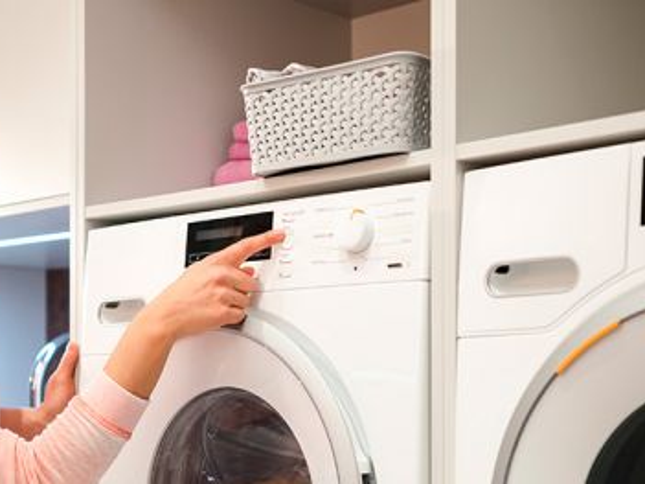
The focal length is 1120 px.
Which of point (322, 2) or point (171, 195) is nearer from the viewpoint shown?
point (171, 195)

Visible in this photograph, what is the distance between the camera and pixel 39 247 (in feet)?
7.89

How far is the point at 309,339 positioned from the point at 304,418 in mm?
93

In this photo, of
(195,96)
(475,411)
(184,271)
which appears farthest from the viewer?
(195,96)

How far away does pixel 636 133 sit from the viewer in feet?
3.57

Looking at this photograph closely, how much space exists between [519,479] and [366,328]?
0.24 metres

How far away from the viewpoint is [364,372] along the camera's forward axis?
4.13ft

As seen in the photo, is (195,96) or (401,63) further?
(195,96)

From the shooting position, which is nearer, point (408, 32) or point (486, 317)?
point (486, 317)

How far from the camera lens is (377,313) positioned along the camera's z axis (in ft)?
4.13

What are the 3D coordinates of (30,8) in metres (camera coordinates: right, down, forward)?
(-0.50, -0.40, 1.92)

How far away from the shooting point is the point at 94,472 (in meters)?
1.26

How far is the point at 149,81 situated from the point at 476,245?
0.72 meters

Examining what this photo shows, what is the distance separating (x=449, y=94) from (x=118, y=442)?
535 millimetres

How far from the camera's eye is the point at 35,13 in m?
1.91

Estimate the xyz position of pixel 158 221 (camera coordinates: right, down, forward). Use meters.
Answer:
(-0.23, -0.03, 1.54)

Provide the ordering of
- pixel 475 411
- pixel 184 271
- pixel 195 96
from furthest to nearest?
pixel 195 96, pixel 184 271, pixel 475 411

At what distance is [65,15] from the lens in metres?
1.85

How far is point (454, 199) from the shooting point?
47.8 inches

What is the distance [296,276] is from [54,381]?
0.48 meters

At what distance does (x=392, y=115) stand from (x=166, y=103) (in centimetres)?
56

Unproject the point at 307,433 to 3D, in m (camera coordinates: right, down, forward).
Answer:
(-0.02, 0.22, 1.31)

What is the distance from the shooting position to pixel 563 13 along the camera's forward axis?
4.55 feet
